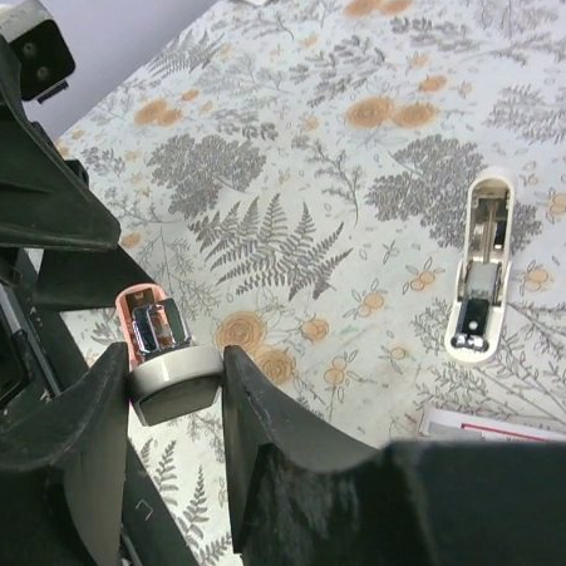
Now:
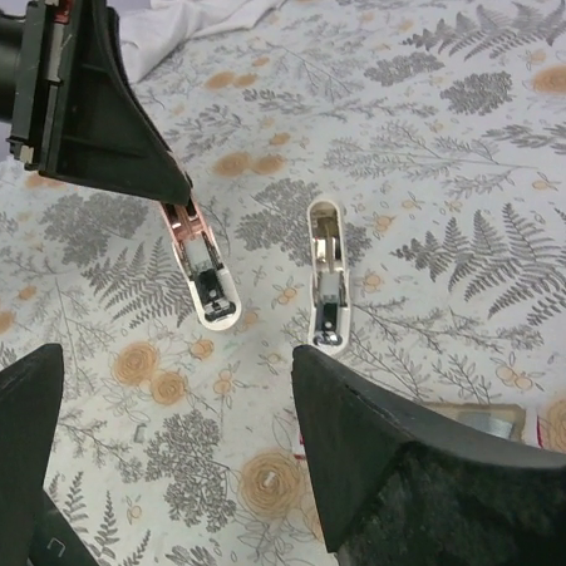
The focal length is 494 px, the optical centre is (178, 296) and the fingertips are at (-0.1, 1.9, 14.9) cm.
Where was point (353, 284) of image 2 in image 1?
[511, 278]
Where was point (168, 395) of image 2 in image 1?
[273, 376]
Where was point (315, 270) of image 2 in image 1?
[466, 258]
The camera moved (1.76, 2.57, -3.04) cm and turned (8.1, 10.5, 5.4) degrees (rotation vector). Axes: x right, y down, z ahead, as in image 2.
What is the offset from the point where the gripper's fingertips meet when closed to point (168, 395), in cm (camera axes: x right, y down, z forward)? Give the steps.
Same point in image 1: (273, 376)
Lens distortion: small
Without the rotation = (273, 376) rotated by (-8.1, -10.5, -5.4) degrees = (193, 442)
Shift in y = 442 - 395 = 47 px
Pixels from centre = 442 - 296 = 146 px
Depth = (focal length * move down - pixels from centre * move ahead) / shift = (494 * 2.57 - 146 * (-3.04)) / 47 = (1269.58 - (-443.84)) / 47 = 1713.42 / 47 = 36.5 cm
Right of the camera = (x - centre x) * depth / focal length = (168 - 178) * 36.5 / 494 = -0.7 cm
Down from the camera = (y - centre y) * depth / focal length = (395 - 296) * 36.5 / 494 = 7.3 cm
From the fingertips = (right, down, depth) - fingertips = (-0.7, 7.3, 36.5) - (-0.1, 1.9, 14.9) = (-0.6, 5.4, 21.6) cm
If I closed now, would that point be between the fingertips? no
